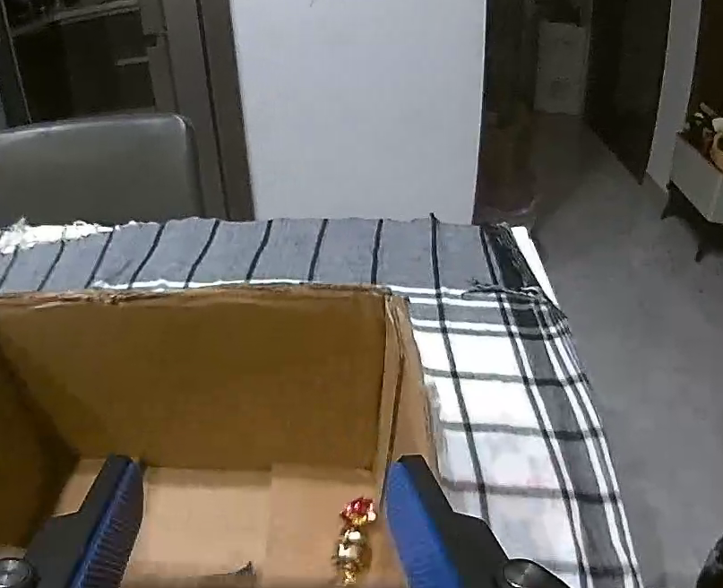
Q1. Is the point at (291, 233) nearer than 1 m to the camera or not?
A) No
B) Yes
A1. B) Yes

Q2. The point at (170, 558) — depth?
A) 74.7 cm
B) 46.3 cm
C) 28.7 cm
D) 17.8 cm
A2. C) 28.7 cm

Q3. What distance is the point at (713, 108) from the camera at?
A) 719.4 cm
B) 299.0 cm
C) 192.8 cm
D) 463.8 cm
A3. C) 192.8 cm

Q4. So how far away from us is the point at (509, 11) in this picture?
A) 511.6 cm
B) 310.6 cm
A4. B) 310.6 cm

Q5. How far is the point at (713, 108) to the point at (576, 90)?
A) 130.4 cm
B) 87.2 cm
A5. A) 130.4 cm

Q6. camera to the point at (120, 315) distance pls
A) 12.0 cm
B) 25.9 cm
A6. B) 25.9 cm

